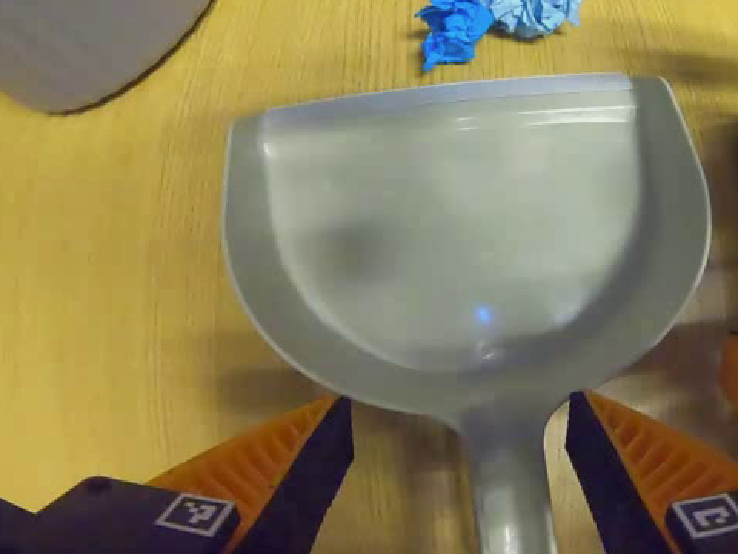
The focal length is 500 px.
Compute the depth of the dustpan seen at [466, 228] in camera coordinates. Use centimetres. 20.5 centimeters
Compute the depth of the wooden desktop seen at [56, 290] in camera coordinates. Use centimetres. 25.6 centimeters
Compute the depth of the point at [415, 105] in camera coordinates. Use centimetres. 20.4 centimeters
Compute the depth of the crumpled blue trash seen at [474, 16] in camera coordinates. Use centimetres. 20.1 centimeters
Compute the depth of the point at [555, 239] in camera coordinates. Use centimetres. 19.7 centimeters
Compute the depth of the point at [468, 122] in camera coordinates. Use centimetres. 20.5 centimeters
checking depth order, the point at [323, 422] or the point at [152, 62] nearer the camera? the point at [323, 422]
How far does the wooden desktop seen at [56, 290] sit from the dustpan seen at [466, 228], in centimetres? 24.1 centimeters
